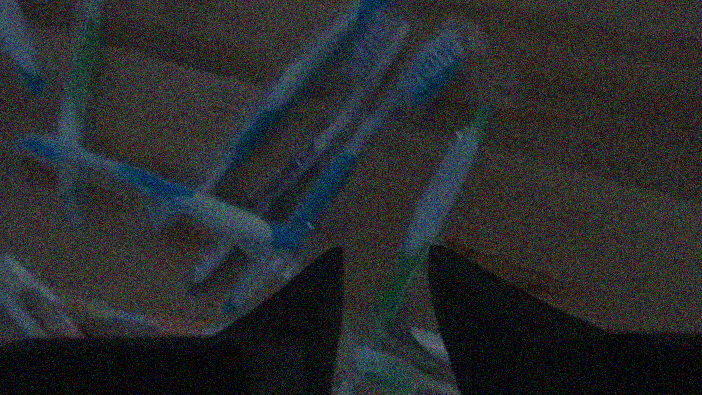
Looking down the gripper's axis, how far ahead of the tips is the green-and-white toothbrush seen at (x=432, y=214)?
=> approx. 1.9in
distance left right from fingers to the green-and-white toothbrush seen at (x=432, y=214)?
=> 0.9in right
